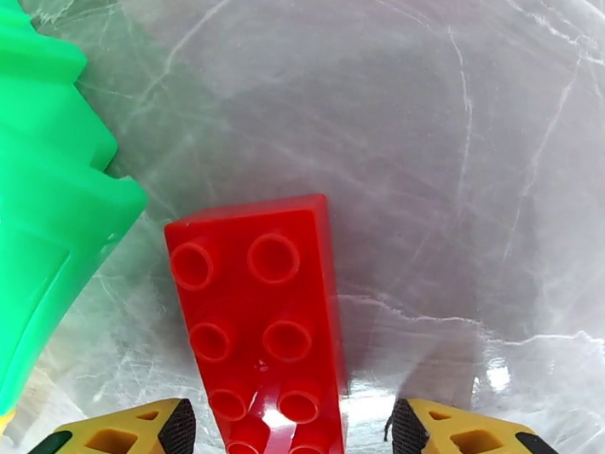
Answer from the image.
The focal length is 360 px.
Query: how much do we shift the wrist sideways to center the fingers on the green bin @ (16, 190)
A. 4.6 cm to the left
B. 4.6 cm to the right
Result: A. 4.6 cm to the left
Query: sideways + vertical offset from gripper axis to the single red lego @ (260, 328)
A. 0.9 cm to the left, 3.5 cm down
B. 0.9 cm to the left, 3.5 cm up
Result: B. 0.9 cm to the left, 3.5 cm up
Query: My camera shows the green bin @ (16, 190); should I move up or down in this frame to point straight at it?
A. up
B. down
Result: A. up
